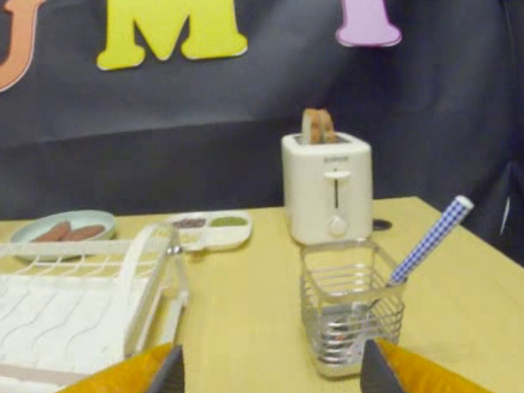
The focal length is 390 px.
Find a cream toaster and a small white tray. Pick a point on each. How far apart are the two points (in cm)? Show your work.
Cream toaster: pixel (327, 187), depth: about 53.8 cm
Small white tray: pixel (213, 228), depth: about 65.9 cm
Offset across the image: about 19.4 cm
Depth offset = 65.9 - 53.8 = 12.1 cm
Distance = sqrt(offset across the image^2 + depth offset^2) = sqrt(19.4^2 + 12.1^2) = 22.9 cm
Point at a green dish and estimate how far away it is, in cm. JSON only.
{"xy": [66, 228], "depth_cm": 68.1}
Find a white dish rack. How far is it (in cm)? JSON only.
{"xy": [10, 316], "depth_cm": 36.2}
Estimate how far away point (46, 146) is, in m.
0.819
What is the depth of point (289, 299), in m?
0.441
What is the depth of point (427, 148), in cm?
91.0
